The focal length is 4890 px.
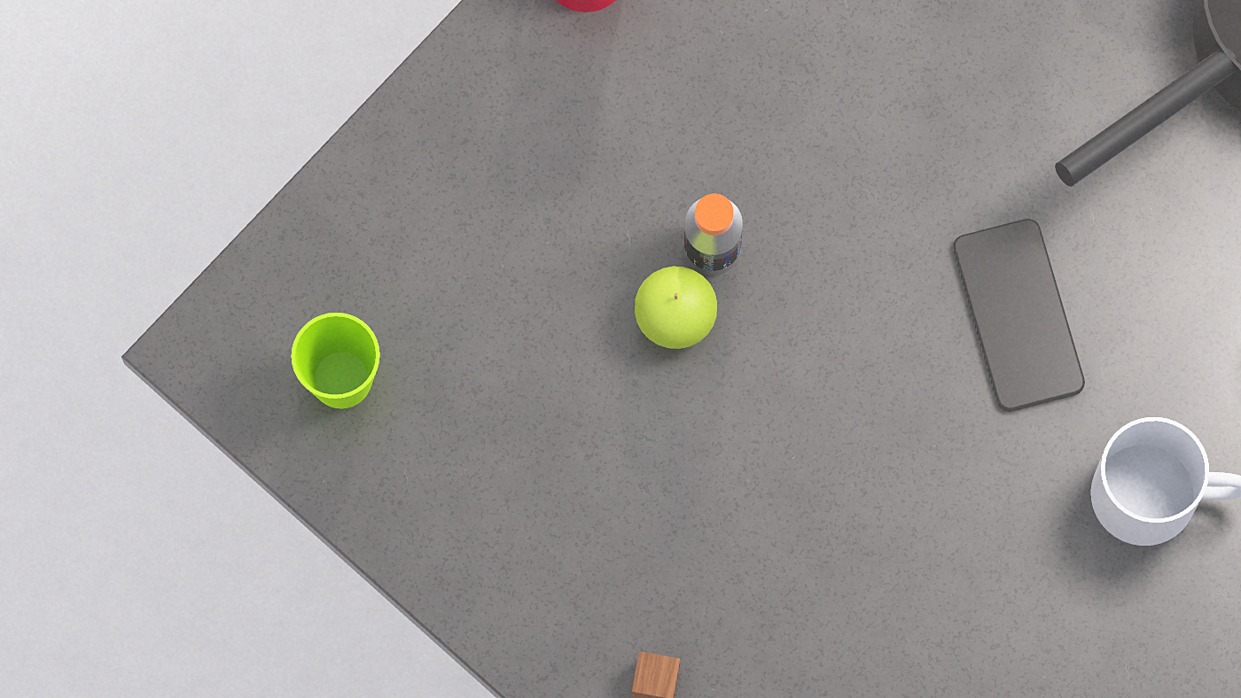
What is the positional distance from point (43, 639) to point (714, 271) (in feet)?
3.34

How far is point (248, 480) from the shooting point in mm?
4622

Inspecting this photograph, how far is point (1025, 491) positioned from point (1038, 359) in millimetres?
105

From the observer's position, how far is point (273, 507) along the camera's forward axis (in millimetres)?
4616

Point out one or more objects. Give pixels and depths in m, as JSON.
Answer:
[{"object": "mug", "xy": [1154, 481], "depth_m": 3.816}, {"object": "cup", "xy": [336, 359], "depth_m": 3.842}]

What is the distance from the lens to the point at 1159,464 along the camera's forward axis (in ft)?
12.53

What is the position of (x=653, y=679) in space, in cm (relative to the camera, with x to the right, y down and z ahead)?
(2.6, 25.4, 375.2)

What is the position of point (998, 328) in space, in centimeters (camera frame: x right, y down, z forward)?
(29.7, -1.6, 384.1)

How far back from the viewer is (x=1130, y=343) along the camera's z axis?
3.85 m

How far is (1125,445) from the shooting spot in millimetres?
3808

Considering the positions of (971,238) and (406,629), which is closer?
(971,238)

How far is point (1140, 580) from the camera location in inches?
149.64

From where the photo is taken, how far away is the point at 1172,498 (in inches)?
150.09

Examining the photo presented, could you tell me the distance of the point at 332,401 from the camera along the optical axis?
3785 millimetres

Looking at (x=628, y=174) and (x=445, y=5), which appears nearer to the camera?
(x=628, y=174)

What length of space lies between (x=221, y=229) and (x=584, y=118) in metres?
0.87

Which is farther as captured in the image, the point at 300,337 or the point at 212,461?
the point at 212,461

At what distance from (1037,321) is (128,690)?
1.13 meters
